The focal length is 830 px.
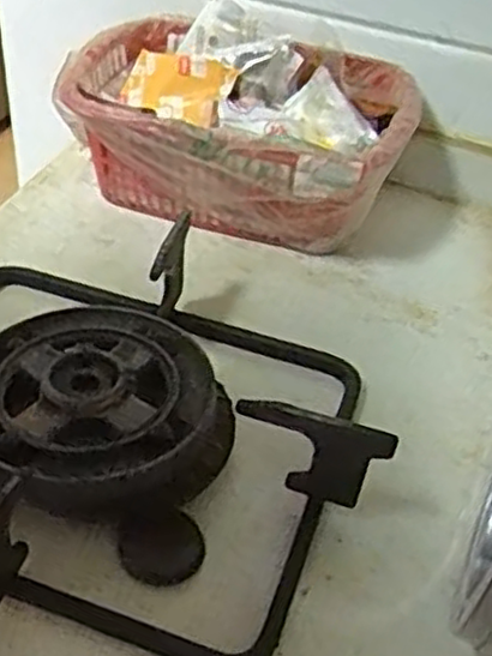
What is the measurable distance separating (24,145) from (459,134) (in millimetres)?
392

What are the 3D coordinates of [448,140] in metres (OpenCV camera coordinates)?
(0.137, -0.127, 0.598)

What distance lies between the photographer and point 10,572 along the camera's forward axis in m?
0.34

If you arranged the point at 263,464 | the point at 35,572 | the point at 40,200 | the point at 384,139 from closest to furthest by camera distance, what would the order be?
the point at 35,572 < the point at 263,464 < the point at 384,139 < the point at 40,200

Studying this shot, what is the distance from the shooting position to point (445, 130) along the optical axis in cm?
59.3

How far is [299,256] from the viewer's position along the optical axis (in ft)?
1.83

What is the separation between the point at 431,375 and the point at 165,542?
18.9 cm

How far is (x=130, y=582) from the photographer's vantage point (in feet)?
1.19

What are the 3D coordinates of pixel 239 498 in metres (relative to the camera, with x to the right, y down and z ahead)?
(-0.003, 0.083, 0.401)

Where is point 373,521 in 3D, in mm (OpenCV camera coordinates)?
(61, 93, 399)

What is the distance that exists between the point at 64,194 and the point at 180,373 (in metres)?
0.23

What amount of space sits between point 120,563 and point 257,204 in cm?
25.1

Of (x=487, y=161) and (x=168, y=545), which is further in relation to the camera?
(x=487, y=161)

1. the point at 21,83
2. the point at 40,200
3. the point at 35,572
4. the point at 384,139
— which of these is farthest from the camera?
the point at 21,83

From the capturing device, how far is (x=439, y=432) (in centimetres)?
44.5

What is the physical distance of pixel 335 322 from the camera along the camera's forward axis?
1.632ft

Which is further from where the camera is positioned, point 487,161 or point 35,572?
point 487,161

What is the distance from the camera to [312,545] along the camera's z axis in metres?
0.39

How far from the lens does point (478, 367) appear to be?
48.5 cm

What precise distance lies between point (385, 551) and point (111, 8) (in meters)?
0.46

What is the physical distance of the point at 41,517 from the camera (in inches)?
13.94

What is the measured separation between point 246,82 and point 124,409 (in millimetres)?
299

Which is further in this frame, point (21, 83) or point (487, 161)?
point (21, 83)
